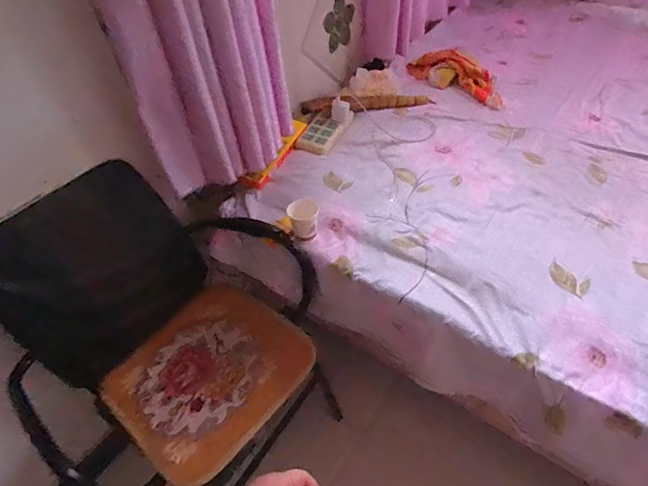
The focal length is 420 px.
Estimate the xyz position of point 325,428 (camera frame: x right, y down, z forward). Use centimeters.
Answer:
(0.6, 54.2, 122.8)

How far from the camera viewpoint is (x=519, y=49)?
160.1 cm

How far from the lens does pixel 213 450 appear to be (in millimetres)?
913

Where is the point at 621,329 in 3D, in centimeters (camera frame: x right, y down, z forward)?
(56.9, 16.5, 77.1)

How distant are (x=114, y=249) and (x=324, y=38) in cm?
88.9

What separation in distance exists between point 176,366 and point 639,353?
1.00 m

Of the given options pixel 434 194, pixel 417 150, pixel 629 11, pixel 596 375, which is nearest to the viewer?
pixel 596 375

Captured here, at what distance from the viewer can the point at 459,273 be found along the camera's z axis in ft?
2.93

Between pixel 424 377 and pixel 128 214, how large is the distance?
2.685ft

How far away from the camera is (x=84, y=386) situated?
109.6 cm

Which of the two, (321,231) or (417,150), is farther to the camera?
(417,150)

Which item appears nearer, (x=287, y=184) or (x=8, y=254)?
(x=8, y=254)

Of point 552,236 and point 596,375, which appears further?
point 552,236

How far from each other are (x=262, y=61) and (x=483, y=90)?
81.3 centimetres

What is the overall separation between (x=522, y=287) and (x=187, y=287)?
0.88 meters

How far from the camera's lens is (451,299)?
855mm

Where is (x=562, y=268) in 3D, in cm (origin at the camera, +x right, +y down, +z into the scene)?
(50.6, 5.4, 86.0)

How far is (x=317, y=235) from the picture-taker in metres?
1.01

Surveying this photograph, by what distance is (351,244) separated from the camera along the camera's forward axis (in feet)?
3.24

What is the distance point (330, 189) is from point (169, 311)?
1.844 feet

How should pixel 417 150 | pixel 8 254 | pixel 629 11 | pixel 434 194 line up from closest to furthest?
pixel 8 254, pixel 434 194, pixel 417 150, pixel 629 11

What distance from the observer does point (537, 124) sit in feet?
4.19

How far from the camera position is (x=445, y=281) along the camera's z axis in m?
0.88
